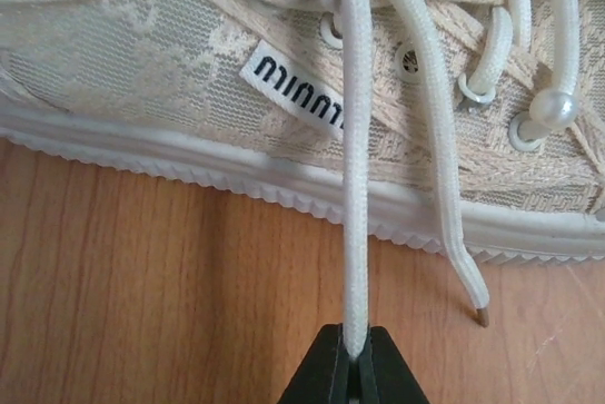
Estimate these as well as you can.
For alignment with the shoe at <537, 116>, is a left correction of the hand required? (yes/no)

no

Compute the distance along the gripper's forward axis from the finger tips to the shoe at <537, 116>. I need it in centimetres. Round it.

~2 cm

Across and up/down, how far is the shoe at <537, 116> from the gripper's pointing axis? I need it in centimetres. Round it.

right 4 cm; up 5 cm

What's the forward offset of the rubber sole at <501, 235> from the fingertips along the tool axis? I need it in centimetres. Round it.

~2 cm

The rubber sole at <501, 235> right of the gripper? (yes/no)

yes

